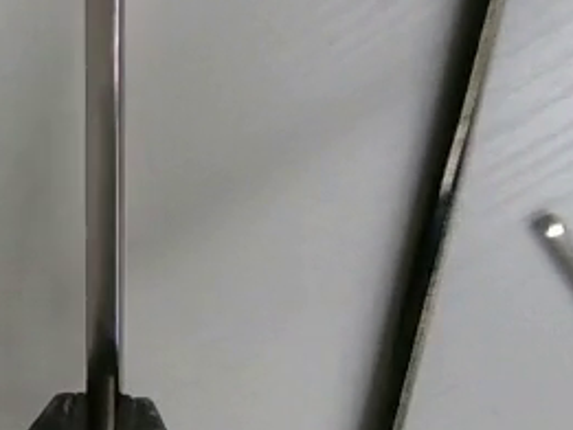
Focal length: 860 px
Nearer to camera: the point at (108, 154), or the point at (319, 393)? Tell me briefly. Looks like the point at (108, 154).
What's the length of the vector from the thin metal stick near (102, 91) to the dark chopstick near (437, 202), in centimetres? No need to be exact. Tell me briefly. It's about 6 centimetres.
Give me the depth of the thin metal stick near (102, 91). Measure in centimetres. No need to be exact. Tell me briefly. Roughly 14 centimetres from the viewpoint.
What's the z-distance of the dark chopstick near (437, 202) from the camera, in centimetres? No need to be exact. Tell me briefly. Its depth is about 16 centimetres.
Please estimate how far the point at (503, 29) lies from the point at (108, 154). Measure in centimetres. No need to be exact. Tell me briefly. Best guess: 7 centimetres.
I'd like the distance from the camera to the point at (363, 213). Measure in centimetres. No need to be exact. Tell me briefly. 16 centimetres.
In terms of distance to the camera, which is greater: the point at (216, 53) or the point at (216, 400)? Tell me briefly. The point at (216, 400) is more distant.
